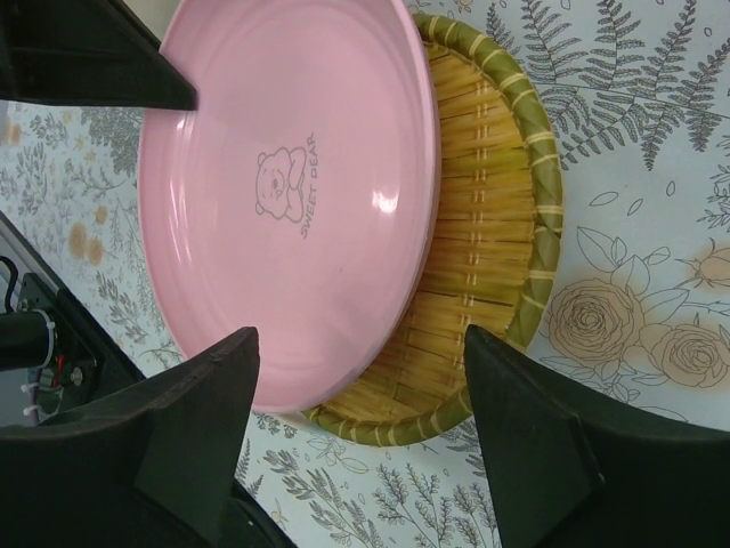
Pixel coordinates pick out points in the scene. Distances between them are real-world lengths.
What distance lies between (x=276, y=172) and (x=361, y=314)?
3.30 inches

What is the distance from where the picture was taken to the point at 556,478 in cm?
7.9

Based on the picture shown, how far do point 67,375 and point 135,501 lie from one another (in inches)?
19.98

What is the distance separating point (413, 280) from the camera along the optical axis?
14.8 cm

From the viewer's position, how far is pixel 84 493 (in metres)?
0.059

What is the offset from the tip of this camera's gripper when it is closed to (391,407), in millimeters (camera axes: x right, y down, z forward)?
(12, 31, 28)

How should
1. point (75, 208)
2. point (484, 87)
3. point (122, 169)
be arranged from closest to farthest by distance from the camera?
point (484, 87) < point (122, 169) < point (75, 208)

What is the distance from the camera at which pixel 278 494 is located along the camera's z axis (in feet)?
1.052

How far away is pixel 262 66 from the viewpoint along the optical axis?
21.2cm

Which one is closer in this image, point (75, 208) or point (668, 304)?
point (668, 304)

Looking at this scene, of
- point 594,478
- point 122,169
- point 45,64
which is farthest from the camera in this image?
point 122,169

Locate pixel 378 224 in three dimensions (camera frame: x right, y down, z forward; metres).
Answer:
(0.005, -0.021, 0.172)

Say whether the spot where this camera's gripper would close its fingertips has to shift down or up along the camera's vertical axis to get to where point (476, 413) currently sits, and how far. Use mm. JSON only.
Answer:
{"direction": "down", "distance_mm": 22}

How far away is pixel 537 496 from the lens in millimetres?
87

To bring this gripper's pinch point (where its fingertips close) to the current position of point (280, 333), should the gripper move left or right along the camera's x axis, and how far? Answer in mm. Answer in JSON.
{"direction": "left", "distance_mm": 39}

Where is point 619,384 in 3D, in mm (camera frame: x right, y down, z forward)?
(117, 48, 204)

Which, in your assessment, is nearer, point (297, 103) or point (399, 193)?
point (399, 193)

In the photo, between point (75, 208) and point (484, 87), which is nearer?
point (484, 87)

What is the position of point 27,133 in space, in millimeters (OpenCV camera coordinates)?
(-422, -182, 553)

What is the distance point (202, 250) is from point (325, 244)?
0.294 feet

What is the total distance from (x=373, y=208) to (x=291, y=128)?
63mm

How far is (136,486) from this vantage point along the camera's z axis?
71 mm

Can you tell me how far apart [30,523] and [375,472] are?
0.801 ft

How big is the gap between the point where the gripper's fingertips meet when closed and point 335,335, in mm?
38

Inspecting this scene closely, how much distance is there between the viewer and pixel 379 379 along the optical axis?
185mm

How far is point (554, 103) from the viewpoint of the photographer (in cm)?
21.9

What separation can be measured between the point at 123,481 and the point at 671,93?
239 mm
